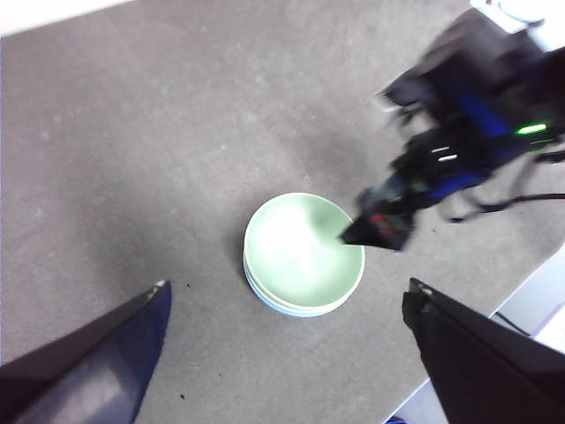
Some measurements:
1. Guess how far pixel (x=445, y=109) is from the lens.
About 12.2 in.
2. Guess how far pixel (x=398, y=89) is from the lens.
About 12.8 in.
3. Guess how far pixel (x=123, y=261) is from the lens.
About 19.5 in.
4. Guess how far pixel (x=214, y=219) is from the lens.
About 21.4 in.
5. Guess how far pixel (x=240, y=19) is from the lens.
About 30.6 in.
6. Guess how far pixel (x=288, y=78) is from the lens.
About 28.1 in.
